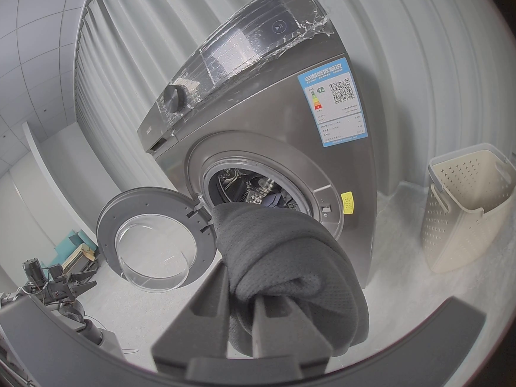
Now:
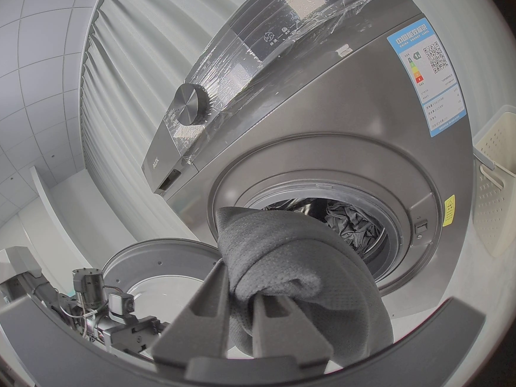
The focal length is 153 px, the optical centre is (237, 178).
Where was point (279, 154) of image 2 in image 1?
[227, 139]
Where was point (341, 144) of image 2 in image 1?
[262, 140]
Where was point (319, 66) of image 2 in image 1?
[250, 91]
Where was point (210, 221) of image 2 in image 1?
[186, 178]
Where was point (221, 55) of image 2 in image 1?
[194, 70]
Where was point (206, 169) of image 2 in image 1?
[183, 140]
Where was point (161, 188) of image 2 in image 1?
[151, 149]
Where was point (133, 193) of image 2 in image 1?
[123, 148]
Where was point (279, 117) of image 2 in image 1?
[225, 118]
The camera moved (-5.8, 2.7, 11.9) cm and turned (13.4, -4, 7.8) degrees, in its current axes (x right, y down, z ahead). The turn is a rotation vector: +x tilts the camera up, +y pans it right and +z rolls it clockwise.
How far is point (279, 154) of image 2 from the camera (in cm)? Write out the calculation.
Match in image 1: (227, 139)
Lens distortion: small
Corrected for the turn = (227, 139) rotated by (-13.4, 4, -7.8) degrees = (235, 176)
Shift in x = 235 - 279 = -44 px
Pixels from centre = 235 - 237 = -2 px
Depth = (focal length * move right - pixels from centre * move ahead) / shift = (153 * (-5.8) - (-2) * 11.9) / (-44) = (-887.4 - (-23.8)) / (-44) = -863.6 / (-44) = 19.6 cm
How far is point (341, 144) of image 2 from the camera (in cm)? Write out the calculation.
Match in image 1: (262, 140)
Lens distortion: too large to triangulate
Depth: about 14.8 cm
